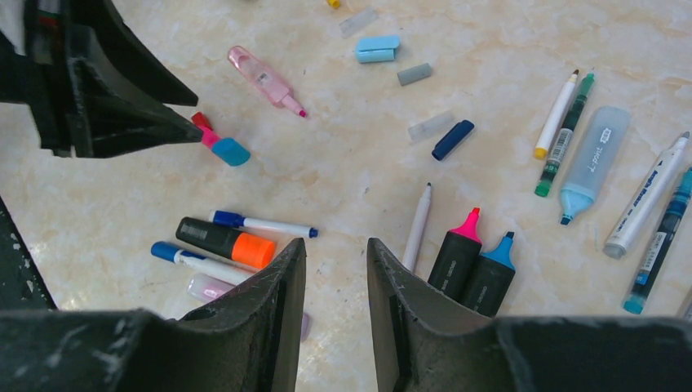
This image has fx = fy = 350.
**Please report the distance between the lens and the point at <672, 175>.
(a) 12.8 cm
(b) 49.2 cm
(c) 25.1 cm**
(c) 25.1 cm

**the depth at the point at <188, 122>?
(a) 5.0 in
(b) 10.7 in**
(b) 10.7 in

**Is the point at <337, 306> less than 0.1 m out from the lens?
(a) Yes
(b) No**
(b) No

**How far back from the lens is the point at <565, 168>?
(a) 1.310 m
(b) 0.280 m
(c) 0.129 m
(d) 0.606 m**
(b) 0.280 m

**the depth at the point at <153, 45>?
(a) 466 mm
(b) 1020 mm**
(a) 466 mm

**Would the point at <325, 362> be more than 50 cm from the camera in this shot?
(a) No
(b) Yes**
(a) No

